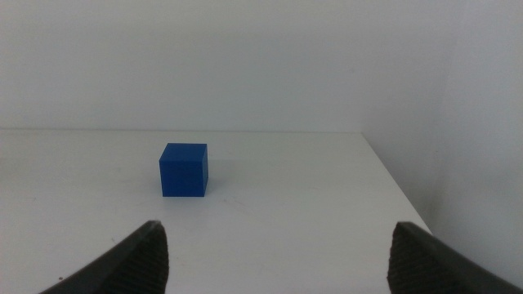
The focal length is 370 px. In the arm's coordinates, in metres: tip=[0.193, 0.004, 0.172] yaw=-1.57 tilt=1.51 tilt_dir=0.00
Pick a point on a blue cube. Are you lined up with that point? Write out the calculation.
Blue cube: pixel (184, 167)
Going straight down, the gripper lands: below the image
Offset right in the image ≈ -0.095 m
Offset up in the image ≈ 0.299 m
Image right, in the arm's axes = (cos(yaw), sin(yaw)) = (cos(-1.57), sin(-1.57)) = (0.001, -1.000)
Image up, in the arm's axes = (-sin(yaw), cos(yaw)) = (1.000, 0.001)
Move = offset right × image right + offset up × image up = -0.095 × (0.001, -1.000) + 0.299 × (1.000, 0.001) = (0.299, 0.095) m
New position = tip + move = (0.193, 0.004) + (0.299, 0.095) = (0.492, 0.099) m
Length of the move = √(0.299² + 0.095²) = 0.314 m
Lined up (within 0.02 m)? 0.314 ≥ 0.02, so no
